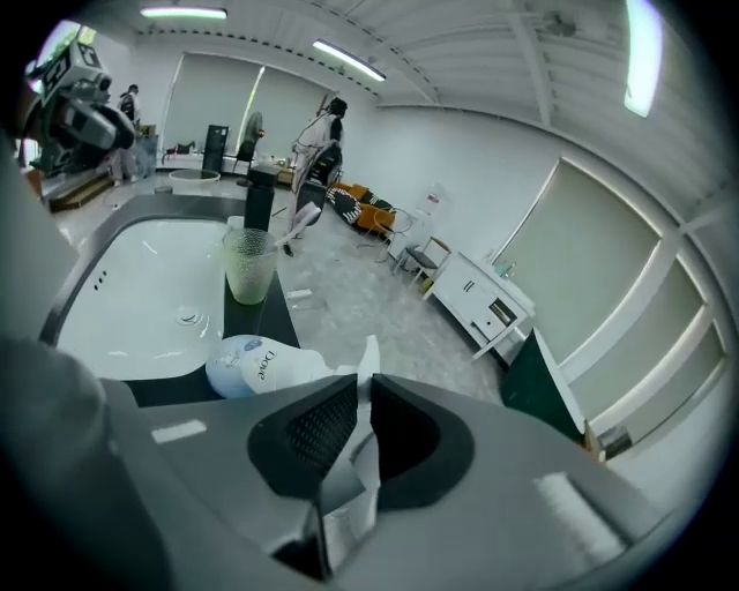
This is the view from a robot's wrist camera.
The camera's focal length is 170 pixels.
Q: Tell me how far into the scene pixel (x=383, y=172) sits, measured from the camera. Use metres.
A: 3.136
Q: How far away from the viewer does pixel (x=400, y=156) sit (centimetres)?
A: 280.6
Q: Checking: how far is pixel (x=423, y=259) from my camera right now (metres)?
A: 2.028
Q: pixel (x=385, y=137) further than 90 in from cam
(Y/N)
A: Y
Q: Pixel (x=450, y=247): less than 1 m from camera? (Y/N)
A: N
